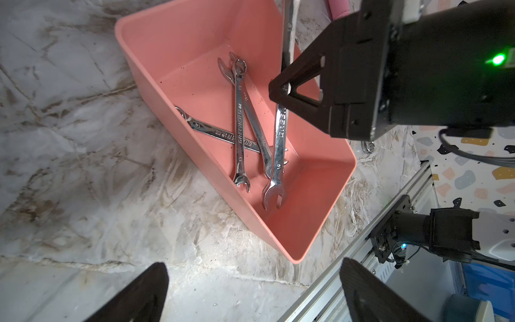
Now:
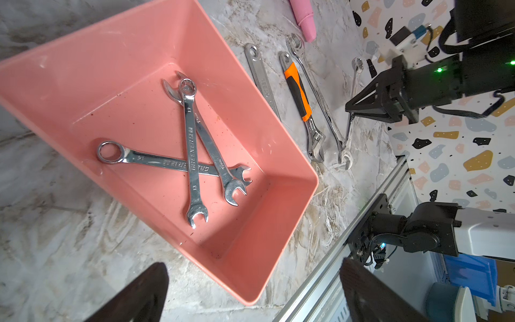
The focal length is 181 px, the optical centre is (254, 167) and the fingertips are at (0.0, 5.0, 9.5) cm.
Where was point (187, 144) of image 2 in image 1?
[236, 119]
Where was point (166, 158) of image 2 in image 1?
[217, 129]
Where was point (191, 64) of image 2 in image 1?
[243, 47]
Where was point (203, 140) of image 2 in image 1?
[249, 118]
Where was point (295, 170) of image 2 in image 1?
[333, 153]
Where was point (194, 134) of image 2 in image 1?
[242, 110]
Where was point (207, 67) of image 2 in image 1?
[256, 50]
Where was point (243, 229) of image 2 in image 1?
[278, 205]
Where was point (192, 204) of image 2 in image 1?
[238, 174]
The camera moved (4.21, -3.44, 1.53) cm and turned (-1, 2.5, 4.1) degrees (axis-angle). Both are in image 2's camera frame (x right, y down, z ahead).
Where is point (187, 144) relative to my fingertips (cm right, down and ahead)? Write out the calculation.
Match in image 1: (236, 119)
Lens distortion: small
Without the rotation = (236, 119) rotated by (1, -2.5, -4.1) degrees = (224, 117)
Shift in x = 224 - 187 = 37 px
Pixels from centre = 224 - 254 = -30 px
Depth = (focal length * move right - pixels from centre * move ahead) / shift = (181 * 4.21 - (-30) * 1.53) / 37 = (762.01 - (-45.9)) / 37 = 807.91 / 37 = 21.8 cm
Right of the camera ≈ -8.1 cm
Down from the camera ≈ -2.6 cm
Offset = (right, down, depth) - fingertips = (-8.1, -2.6, 21.8) - (0.0, 5.0, 9.5) = (-8.1, -7.6, 12.3) cm
Is that point where the fingertips would close? no
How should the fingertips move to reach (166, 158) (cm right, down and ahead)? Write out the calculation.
Match in image 1: (217, 129)
Lens distortion: small
Without the rotation = (217, 129) rotated by (1, -2.5, -4.1) degrees = (206, 128)
Shift in x = 206 - 166 = 40 px
Pixels from centre = 206 - 254 = -48 px
Depth = (focal length * move right - pixels from centre * move ahead) / shift = (181 * 4.21 - (-48) * 1.53) / 40 = (762.01 - (-73.44)) / 40 = 835.45 / 40 = 20.9 cm
Right of the camera = (x - centre x) * depth / focal length = (166 - 254) * 20.9 / 181 = -10.2 cm
Down from the camera = (y - centre y) * depth / focal length = (158 - 167) * 20.9 / 181 = -1.0 cm
Offset = (right, down, depth) - fingertips = (-10.2, -1.0, 20.9) - (0.0, 5.0, 9.5) = (-10.2, -6.0, 11.4) cm
Is that point where the fingertips would close? no
